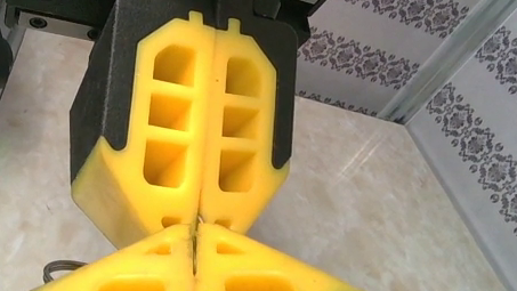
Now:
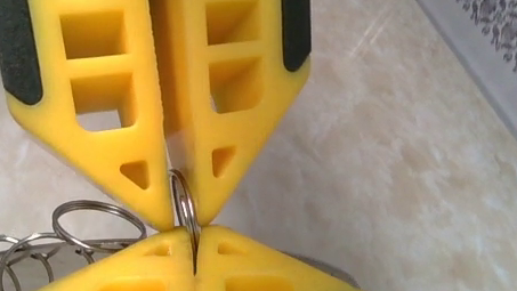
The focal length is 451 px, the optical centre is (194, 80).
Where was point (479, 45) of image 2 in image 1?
[467, 182]
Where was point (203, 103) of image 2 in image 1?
moved
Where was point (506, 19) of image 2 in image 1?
[492, 161]
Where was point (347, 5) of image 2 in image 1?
[342, 127]
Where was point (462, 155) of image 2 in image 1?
out of view
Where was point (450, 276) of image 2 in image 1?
out of view
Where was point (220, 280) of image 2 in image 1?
on the gripper
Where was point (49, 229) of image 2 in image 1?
out of view
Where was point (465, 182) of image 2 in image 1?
out of view
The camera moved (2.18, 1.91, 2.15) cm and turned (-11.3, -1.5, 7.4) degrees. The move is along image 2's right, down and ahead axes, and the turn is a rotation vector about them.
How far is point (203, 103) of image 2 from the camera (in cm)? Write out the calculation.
In image 1: it moved, so can't triangulate
Depth ≈ 8.3 cm
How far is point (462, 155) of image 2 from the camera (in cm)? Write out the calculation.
In image 1: out of view, so can't triangulate
Depth ≈ 57.1 cm
